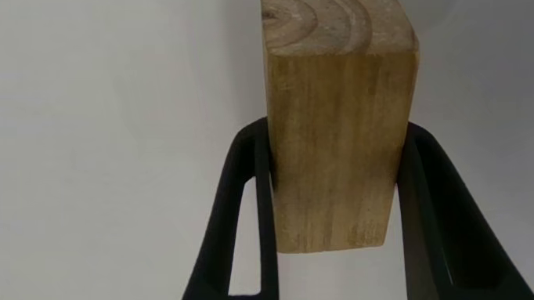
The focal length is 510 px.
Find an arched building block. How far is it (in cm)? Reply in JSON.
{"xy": [337, 103], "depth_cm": 10.0}
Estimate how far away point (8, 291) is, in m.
0.217
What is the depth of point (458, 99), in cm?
14.1
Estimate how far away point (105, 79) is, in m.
0.149
